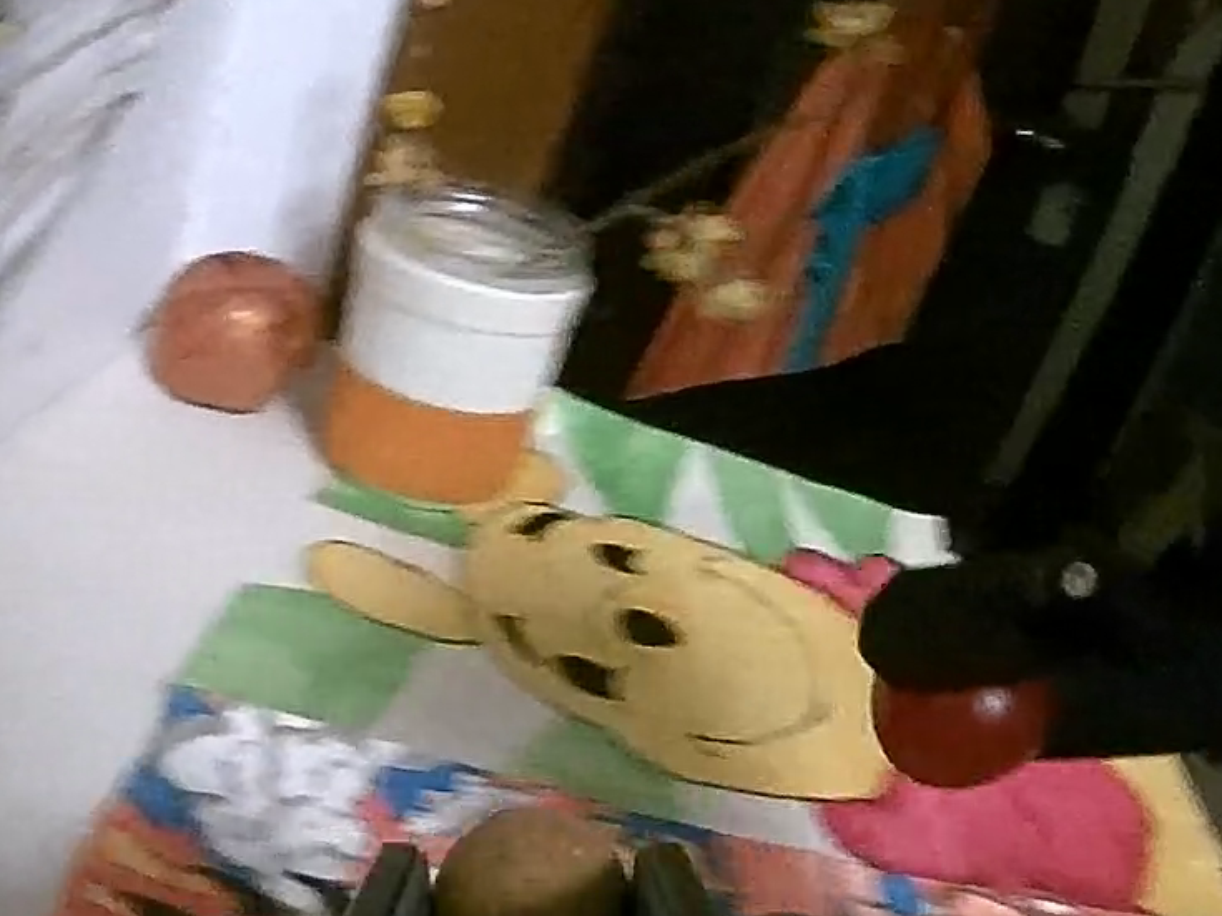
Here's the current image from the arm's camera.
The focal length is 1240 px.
**Scanning this photo from bottom to top, which of the small brown round fruit at (529, 911) or the red fruit at (961, 728) do you reach last?
(A) the small brown round fruit (B) the red fruit**
B

**Keeping the larger reddish fruit at (230, 334) visible while masking the small brown round fruit at (529, 911), from which side of the image should a card slide in: right or left?
(A) right (B) left**
A

**An arm moving in from the image's right side grabs the first object it reaches horizontally. Which is it, the red fruit at (961, 728) or the small brown round fruit at (529, 911)?
(A) the small brown round fruit (B) the red fruit**
B

**Which way would a fan aimed from the larger reddish fruit at (230, 334) at the red fruit at (961, 728) push the air, right or left as seen by the camera?
(A) left (B) right**
B

